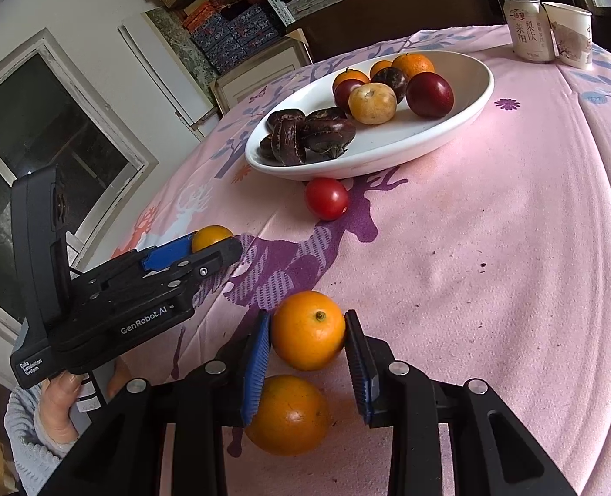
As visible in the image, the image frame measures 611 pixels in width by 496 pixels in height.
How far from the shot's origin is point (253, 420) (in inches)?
3.45

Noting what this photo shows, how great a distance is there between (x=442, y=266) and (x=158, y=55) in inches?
65.55

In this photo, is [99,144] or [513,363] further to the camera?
[99,144]

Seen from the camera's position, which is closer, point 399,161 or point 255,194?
point 399,161

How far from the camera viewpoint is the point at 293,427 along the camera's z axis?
8.5 centimetres

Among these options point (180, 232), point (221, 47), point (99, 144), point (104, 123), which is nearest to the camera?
point (180, 232)

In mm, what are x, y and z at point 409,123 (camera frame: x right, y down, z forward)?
(89, -107, 201)

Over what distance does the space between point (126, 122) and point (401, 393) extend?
1499mm

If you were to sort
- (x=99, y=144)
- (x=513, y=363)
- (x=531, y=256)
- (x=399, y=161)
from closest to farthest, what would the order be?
(x=513, y=363)
(x=531, y=256)
(x=399, y=161)
(x=99, y=144)

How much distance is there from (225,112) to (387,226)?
1.52 m

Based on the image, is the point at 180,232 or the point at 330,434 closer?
the point at 330,434

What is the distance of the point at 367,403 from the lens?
6.7 cm

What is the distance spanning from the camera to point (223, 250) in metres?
0.18

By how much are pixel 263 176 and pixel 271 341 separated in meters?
0.21

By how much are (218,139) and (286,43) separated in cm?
87.7

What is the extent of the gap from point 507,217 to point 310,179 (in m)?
0.13

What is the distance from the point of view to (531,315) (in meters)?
0.08

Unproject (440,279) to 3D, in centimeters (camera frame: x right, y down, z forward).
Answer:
(6.7, 1.5, 12.2)

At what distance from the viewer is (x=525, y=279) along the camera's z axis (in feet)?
0.31

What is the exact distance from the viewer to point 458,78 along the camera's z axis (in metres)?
0.20

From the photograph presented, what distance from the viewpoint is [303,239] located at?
0.19 metres

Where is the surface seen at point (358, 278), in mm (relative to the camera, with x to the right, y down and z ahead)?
(29, 17, 147)

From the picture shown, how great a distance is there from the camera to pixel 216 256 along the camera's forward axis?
0.555 feet
